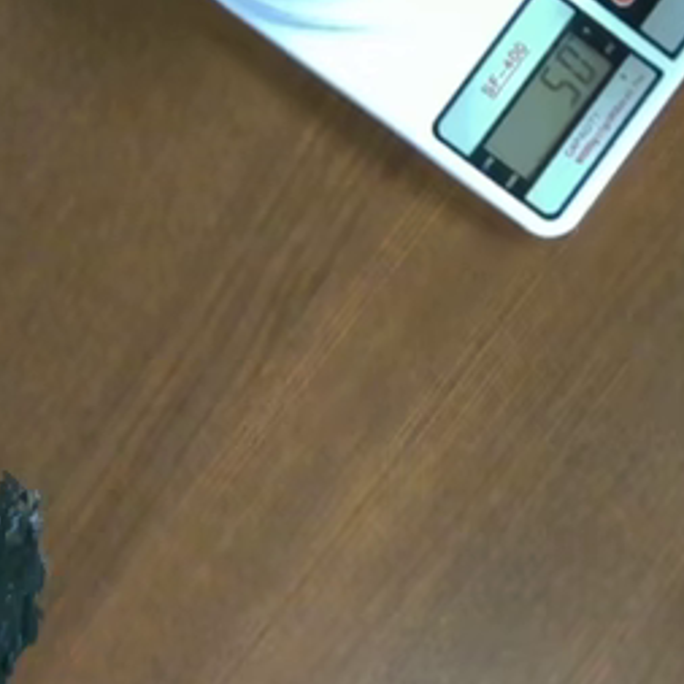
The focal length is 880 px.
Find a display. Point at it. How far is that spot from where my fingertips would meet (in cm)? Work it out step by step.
Where the fingertips would meet: pixel (452, 553), depth ≈ 9.5 cm
Display: pixel (571, 77), depth ≈ 31.2 cm
Forward = object depth − fingertip depth = 31.2 − 9.5 = 21.7 cm
Right of the fingertips ≈ 4.0 cm
Down from the fingertips ≈ -9.2 cm
Distance = √(forward² + right² + down²) = √(21.7² + 4.0² + (-9.2)²) = 23.9 cm
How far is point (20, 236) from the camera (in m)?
0.34
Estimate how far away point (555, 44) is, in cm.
31.2
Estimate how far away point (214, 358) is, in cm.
32.9
